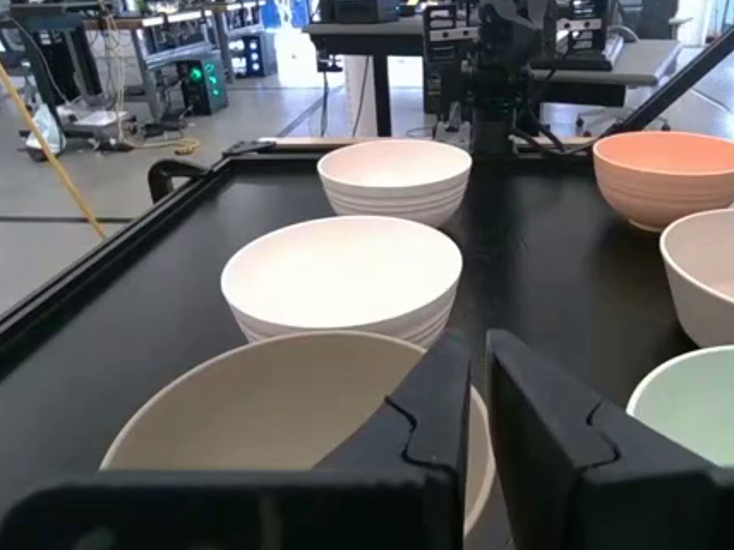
Pulling the salmon-orange bowl at 652,180 to centre it in the picture: is the trailing edge its left or right side?
Answer: right
After a quarter turn to the right, which edge would the salmon-orange bowl at 652,180 be closer to, the top or bottom?
Answer: bottom
